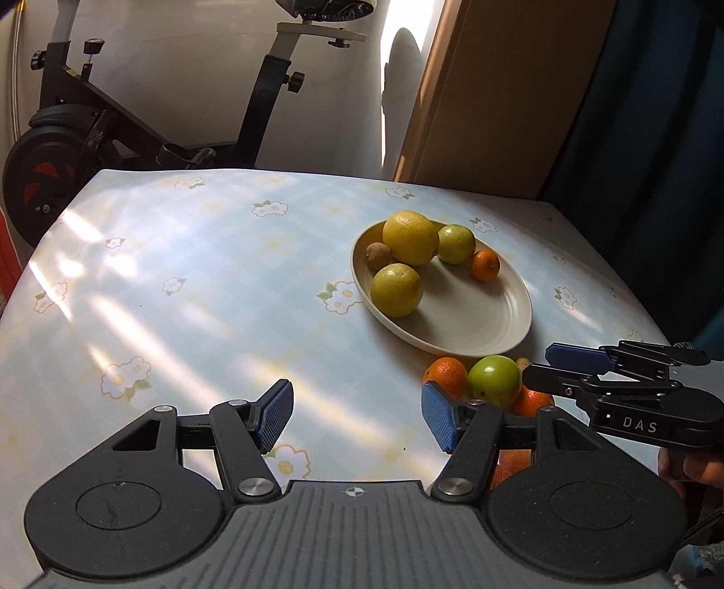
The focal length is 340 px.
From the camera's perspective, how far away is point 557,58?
0.395 m

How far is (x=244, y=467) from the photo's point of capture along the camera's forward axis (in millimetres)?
67

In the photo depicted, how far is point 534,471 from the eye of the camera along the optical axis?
0.194 feet

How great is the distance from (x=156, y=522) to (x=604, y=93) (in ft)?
2.635

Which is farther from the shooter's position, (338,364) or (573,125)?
(573,125)

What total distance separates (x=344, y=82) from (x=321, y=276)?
0.895m

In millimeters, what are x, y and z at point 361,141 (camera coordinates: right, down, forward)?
(11, -438, 826)

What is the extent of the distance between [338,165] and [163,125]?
61.2cm

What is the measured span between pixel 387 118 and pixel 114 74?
87.5 centimetres

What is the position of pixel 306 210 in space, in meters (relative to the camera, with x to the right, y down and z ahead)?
(-0.064, -0.119, 0.408)

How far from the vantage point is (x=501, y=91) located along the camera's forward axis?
447mm

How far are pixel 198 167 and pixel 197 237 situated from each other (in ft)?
1.105

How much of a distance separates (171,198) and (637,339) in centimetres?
69.4

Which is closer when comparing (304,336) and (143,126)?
(304,336)

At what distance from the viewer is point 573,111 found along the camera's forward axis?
0.484 metres

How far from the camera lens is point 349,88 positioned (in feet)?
2.977

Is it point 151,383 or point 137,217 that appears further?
point 137,217

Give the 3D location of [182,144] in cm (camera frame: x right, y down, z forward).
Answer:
(-57.1, -52.9, 90.6)

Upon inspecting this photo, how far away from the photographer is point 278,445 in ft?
0.697

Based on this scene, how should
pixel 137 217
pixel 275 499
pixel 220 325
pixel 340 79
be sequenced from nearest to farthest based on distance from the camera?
pixel 275 499, pixel 220 325, pixel 137 217, pixel 340 79

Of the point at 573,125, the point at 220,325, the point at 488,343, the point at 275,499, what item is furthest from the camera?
the point at 573,125

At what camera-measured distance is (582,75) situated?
1.385 feet

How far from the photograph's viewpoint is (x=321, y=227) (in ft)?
1.274
